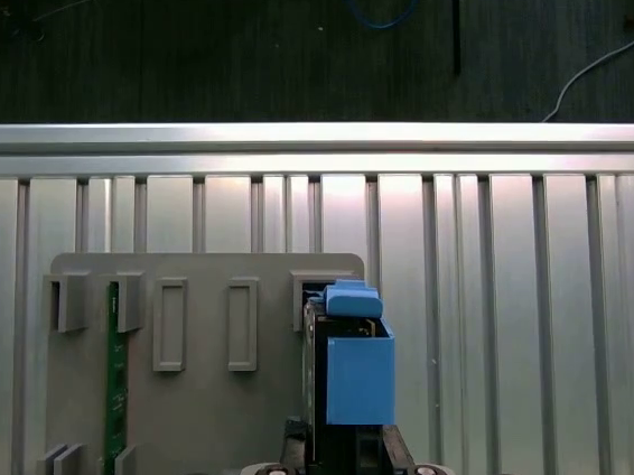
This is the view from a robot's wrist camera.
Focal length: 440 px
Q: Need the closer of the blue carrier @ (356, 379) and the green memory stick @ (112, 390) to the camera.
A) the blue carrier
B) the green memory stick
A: A
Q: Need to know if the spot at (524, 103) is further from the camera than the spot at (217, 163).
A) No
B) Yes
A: B
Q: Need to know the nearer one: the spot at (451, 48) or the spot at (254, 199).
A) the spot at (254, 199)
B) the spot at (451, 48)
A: A
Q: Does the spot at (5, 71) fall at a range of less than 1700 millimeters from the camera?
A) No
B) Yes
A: B
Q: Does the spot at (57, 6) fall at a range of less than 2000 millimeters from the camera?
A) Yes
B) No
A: A
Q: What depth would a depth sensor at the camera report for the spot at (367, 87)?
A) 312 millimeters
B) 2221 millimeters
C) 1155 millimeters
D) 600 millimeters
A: C
